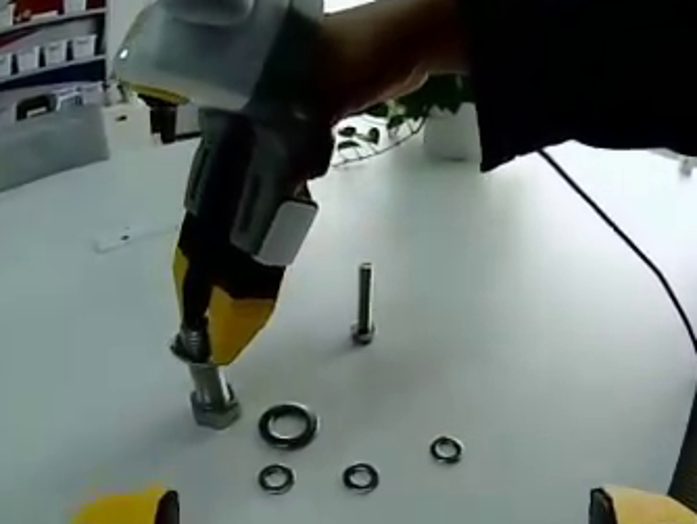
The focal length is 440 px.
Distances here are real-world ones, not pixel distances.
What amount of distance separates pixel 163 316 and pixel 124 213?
319 millimetres

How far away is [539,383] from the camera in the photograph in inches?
11.06

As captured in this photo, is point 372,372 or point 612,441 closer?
point 612,441

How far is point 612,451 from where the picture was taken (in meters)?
0.219

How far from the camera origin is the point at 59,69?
11.119 feet

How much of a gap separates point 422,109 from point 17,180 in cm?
90.7

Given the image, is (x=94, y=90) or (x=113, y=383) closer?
(x=113, y=383)

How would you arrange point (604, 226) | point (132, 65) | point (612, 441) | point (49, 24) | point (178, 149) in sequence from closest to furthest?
point (132, 65)
point (612, 441)
point (604, 226)
point (178, 149)
point (49, 24)

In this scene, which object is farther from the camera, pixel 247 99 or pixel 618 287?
pixel 618 287

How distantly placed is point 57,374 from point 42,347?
0.162ft

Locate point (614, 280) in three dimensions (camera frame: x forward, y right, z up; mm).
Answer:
(429, 295, -15)

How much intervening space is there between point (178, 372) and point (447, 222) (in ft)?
1.278

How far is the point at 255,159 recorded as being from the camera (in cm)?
18.8

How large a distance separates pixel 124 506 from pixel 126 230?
51.2 centimetres

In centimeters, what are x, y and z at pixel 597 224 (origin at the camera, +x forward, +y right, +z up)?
(59.5, 37.6, 6.4)

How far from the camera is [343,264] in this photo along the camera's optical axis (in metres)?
0.442

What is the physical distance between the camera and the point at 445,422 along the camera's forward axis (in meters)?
0.251

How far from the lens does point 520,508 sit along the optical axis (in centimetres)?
19.1

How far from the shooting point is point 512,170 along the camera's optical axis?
86.5cm

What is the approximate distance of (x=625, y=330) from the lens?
34.0 centimetres

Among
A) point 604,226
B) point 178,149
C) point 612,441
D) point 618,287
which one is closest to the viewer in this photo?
point 612,441

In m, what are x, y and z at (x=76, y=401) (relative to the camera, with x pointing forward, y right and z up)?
(0.252, -0.190, -0.091)

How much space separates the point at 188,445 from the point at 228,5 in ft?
0.731
